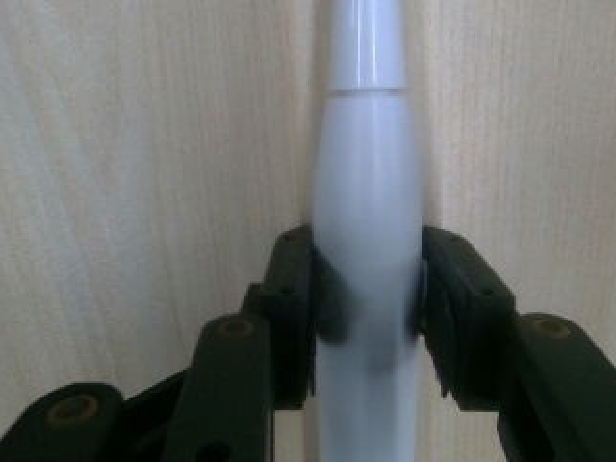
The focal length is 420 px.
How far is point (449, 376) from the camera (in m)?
0.08
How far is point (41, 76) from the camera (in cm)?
9.8
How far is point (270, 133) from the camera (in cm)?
10.4
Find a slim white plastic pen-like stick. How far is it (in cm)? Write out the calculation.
Pixel: (366, 226)
Opposite edges: (314, 231), (420, 231)
Span in the image = 420 − 314 = 106 px
Actual span ≈ 2.2 cm
Depth = focal length × actual span ÷ span in the image = 420 × 2.2 ÷ 106 = 8.7 cm
